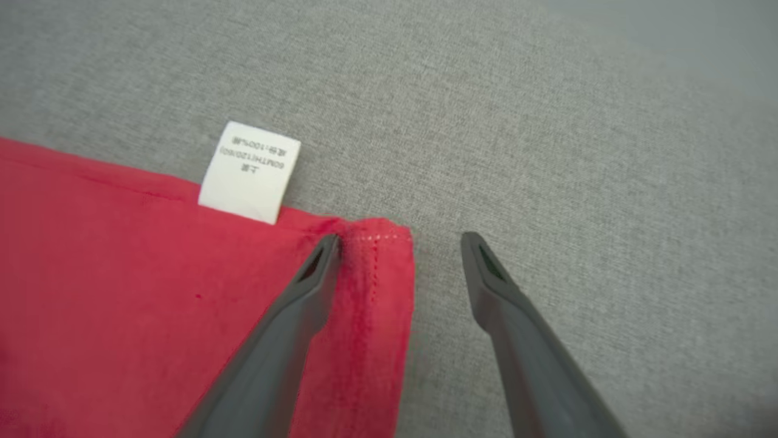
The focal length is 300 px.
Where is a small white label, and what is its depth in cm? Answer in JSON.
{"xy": [255, 156], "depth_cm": 10.7}
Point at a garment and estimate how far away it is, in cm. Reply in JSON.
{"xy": [144, 275], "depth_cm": 9.8}
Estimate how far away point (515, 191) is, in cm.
12.9
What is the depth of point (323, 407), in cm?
9.2
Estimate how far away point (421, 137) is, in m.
0.132
